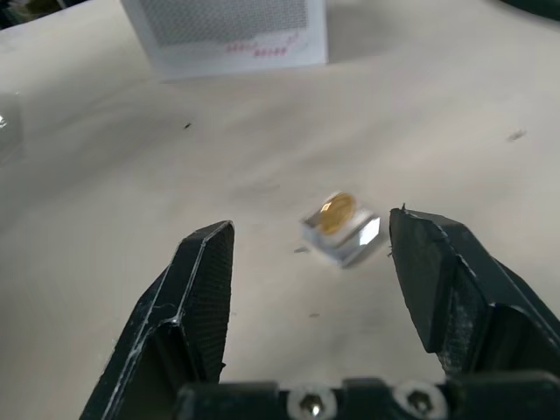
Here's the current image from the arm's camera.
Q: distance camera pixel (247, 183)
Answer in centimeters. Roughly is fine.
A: 22 cm.
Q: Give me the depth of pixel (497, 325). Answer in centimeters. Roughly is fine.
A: 6 cm.
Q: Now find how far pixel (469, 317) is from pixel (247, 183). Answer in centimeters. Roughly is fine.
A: 17 cm.
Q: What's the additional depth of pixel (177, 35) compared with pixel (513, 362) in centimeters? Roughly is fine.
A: 24 cm.
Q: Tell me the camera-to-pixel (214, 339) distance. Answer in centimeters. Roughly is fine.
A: 8 cm.
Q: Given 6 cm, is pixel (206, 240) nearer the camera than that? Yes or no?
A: No.
